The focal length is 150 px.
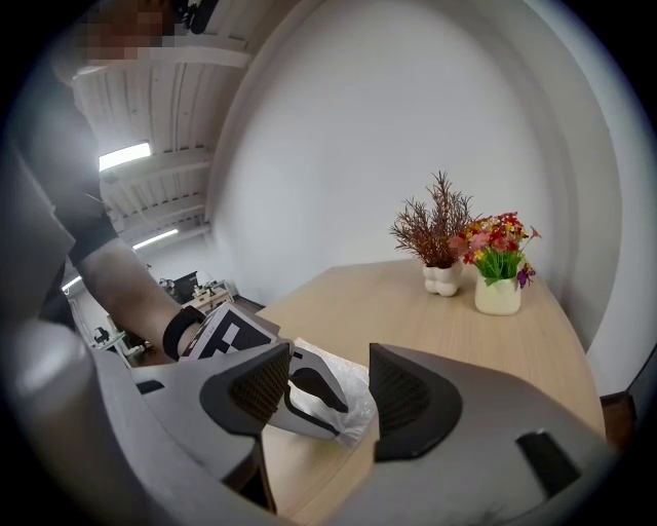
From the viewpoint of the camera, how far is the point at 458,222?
0.913 ft

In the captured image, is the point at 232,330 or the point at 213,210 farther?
the point at 213,210

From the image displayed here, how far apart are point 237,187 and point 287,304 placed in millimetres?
1841

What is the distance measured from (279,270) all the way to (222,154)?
1924 mm

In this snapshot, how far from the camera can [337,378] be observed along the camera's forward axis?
24.8 centimetres

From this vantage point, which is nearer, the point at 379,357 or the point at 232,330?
the point at 379,357

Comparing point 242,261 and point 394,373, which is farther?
point 242,261

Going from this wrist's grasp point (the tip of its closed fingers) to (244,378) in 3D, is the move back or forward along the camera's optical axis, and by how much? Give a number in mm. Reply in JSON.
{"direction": "back", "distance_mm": 57}

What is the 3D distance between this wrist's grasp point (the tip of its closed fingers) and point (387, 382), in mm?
54

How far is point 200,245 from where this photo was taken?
3.928m

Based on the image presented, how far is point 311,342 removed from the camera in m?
0.379

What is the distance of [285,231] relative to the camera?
1.371 m

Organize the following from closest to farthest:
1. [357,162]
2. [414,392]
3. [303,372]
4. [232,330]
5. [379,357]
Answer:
[414,392], [379,357], [232,330], [303,372], [357,162]

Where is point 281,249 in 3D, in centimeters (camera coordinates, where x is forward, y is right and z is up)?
(151.4, -49.7, 14.9)

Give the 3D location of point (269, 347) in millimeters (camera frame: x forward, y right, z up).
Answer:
(80, -36, -49)

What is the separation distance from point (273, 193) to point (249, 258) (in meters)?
1.263

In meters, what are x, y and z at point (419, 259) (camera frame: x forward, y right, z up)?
(0.681, 0.420, 0.022)

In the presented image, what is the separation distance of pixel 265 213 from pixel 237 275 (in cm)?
214.9

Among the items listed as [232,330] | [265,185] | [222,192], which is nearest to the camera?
[232,330]

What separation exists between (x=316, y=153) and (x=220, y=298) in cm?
184.1

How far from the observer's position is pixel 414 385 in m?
0.051

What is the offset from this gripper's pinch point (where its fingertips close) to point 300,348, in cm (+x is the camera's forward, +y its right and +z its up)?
(7.9, -3.3, -5.8)

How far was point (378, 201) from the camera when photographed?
751 mm

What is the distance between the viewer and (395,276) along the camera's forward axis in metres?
0.596

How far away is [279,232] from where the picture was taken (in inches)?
56.60

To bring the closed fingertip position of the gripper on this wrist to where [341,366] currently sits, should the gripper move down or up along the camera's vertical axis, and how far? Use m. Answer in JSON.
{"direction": "down", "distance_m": 0.150}

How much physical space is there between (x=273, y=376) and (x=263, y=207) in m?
1.675
